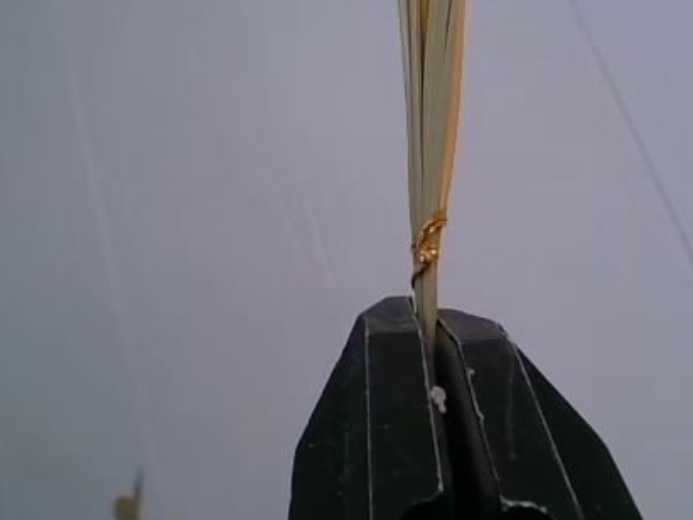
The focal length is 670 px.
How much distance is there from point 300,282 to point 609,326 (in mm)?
281

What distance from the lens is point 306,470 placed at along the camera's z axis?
0.063 meters

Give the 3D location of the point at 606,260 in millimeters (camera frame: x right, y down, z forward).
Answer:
(203, 1, 514)

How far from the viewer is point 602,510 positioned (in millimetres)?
61

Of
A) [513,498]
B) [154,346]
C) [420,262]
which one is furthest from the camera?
[154,346]

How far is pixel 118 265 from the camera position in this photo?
759 mm

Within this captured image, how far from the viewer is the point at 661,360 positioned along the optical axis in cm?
48.7

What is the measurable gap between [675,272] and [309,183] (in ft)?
1.088

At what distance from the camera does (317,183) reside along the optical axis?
641 mm

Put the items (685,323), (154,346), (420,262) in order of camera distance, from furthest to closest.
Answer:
(154,346) > (685,323) > (420,262)

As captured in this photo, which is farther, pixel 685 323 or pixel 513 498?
pixel 685 323

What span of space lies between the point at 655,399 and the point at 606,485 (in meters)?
0.477

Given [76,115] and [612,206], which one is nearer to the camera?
[612,206]

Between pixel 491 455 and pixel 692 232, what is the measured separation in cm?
49.3

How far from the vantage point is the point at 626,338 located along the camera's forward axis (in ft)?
1.641

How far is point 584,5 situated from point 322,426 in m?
0.563

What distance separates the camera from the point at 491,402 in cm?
7.0

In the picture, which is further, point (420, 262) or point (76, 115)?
point (76, 115)

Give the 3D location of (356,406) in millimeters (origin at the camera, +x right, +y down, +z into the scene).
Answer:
(1, 15, 69)

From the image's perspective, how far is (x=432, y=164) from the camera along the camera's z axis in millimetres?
94

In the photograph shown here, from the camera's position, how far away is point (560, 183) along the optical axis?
53.6cm

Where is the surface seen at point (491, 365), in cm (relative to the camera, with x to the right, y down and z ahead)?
(1.6, 1.2, 7.5)
